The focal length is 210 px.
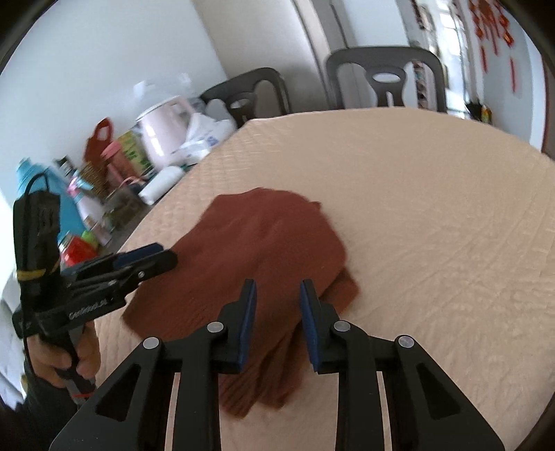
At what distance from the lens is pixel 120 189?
1.446ft

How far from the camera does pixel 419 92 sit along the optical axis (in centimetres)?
183.8

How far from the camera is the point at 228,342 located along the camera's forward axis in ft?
0.230

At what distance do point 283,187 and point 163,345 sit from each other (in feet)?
0.839

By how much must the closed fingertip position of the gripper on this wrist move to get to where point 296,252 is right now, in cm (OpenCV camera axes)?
(1.3, -2.3, 2.2)

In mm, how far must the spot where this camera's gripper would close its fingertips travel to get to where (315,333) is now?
55

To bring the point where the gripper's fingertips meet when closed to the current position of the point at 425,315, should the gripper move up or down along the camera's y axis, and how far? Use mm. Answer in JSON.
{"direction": "down", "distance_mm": 25}

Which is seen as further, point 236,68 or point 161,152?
point 236,68

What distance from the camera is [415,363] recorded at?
51 millimetres

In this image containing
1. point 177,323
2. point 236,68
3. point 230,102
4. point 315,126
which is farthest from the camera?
point 236,68

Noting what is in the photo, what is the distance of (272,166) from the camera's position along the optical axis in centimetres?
35.0

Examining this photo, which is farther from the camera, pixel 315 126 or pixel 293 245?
pixel 315 126

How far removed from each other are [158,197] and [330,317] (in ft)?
1.596

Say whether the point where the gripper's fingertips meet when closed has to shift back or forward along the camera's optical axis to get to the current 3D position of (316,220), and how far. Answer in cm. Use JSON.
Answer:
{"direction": "forward", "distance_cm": 4.0}

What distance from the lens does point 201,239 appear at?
201mm

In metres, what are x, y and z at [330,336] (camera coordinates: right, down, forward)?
(0.021, 0.040, 0.074)

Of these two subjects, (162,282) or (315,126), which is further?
(315,126)

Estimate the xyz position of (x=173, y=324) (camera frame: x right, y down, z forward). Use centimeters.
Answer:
(-8.2, 7.4, 14.6)

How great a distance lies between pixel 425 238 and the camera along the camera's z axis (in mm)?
165

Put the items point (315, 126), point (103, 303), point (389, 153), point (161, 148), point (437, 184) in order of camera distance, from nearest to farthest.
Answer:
point (103, 303), point (437, 184), point (389, 153), point (315, 126), point (161, 148)

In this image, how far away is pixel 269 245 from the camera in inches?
6.42

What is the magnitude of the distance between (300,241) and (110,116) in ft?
2.869

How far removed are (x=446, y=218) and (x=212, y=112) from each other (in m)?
0.879

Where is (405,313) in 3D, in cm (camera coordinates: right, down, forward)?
(9.5, 6.0, 12.9)

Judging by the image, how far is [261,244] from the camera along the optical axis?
169 mm

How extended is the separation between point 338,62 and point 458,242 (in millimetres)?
654

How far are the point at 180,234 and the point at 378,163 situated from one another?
0.303 metres
